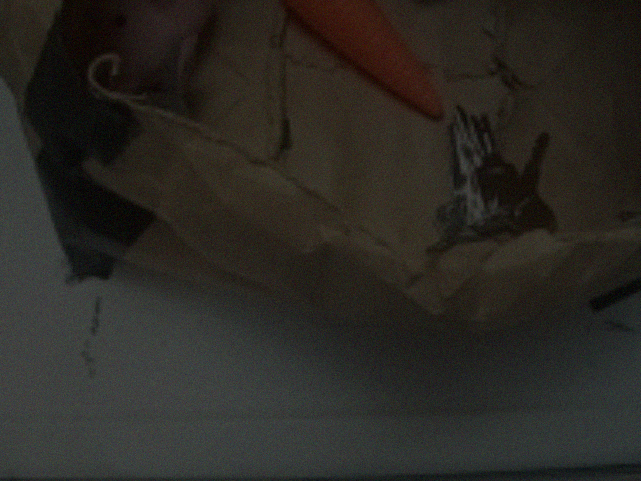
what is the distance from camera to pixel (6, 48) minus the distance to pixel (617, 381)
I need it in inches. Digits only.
-3.8
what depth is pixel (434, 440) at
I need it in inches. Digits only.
10.8
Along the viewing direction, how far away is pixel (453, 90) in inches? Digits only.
12.3
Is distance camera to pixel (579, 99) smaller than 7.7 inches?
No
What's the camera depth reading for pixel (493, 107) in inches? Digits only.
12.2
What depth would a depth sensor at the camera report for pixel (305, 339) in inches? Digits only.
11.1
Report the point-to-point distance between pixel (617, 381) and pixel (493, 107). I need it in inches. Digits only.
5.5
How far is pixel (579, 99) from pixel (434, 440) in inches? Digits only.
6.9
